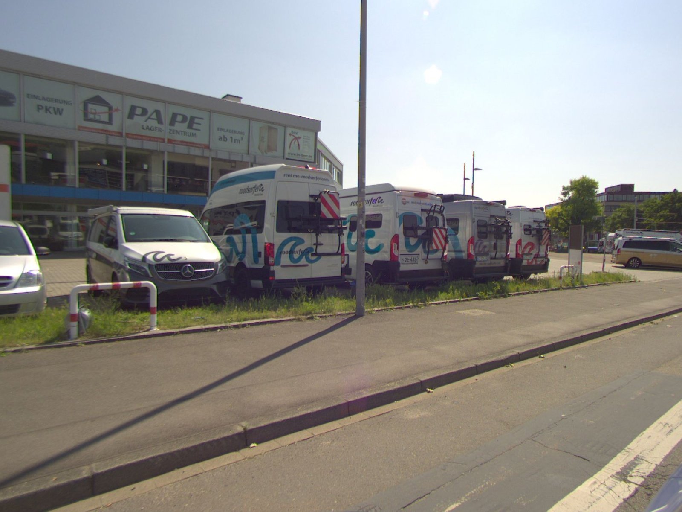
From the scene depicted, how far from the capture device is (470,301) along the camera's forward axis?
376 inches

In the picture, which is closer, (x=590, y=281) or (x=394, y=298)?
(x=394, y=298)

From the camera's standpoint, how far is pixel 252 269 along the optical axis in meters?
8.73

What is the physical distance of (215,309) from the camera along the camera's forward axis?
704cm

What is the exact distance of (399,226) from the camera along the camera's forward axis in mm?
12013

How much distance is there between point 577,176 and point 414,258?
3073 inches

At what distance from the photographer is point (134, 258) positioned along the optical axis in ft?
23.6

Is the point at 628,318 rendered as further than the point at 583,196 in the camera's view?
No

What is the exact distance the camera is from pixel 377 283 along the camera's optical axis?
395 inches

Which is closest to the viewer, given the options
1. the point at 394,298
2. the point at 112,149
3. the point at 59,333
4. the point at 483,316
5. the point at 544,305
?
the point at 59,333

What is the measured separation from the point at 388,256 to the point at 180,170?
33.7 meters

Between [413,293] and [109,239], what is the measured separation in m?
6.20

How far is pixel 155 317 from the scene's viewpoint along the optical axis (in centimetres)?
601

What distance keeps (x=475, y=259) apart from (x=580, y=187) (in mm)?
77046

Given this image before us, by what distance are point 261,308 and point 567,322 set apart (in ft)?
18.5

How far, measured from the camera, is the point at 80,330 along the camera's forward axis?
5448 millimetres

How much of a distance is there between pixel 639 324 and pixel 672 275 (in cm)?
1535

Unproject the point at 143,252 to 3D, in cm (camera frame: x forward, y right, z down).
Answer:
(724, -331, -5)

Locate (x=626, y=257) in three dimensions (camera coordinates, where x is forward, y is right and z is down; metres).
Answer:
(26.10, 18.04, 0.08)

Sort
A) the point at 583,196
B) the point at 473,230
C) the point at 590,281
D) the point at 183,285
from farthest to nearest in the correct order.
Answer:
the point at 583,196 > the point at 590,281 > the point at 473,230 > the point at 183,285

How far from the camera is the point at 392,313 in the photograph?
7.88 meters

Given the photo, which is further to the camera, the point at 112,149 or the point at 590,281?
the point at 112,149

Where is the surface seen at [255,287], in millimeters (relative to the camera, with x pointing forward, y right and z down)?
(9102, -1810, 649)
